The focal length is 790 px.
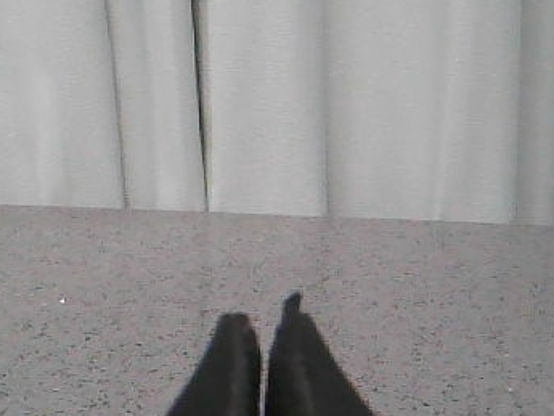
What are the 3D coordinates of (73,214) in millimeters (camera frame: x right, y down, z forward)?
(-176, 5, 683)

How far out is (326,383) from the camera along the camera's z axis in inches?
3.66

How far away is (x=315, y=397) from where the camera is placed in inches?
3.54

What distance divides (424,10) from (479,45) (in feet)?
0.172

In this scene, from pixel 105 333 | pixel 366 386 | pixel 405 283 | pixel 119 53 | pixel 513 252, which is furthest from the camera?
pixel 119 53

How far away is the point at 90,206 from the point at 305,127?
204 millimetres

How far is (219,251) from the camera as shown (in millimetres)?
617

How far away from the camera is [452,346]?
0.490 m

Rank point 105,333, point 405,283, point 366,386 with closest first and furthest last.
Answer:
point 366,386 < point 105,333 < point 405,283

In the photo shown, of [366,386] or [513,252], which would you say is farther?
[513,252]

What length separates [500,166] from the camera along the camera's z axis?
67.0cm

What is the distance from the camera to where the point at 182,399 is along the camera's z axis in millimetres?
89

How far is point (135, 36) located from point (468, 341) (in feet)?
1.188

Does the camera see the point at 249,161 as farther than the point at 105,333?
Yes

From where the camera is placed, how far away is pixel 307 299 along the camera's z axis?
0.543m

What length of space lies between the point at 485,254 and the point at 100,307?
11.57 inches

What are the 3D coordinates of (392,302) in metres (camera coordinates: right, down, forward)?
(0.078, 0.063, 0.542)

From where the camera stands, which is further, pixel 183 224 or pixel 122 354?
pixel 183 224

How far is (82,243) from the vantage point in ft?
2.050

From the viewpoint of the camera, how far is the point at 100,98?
0.668 meters

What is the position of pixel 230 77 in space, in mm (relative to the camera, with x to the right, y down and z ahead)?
(-39, -108, 652)

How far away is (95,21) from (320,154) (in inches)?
8.68

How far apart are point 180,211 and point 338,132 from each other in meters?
0.155
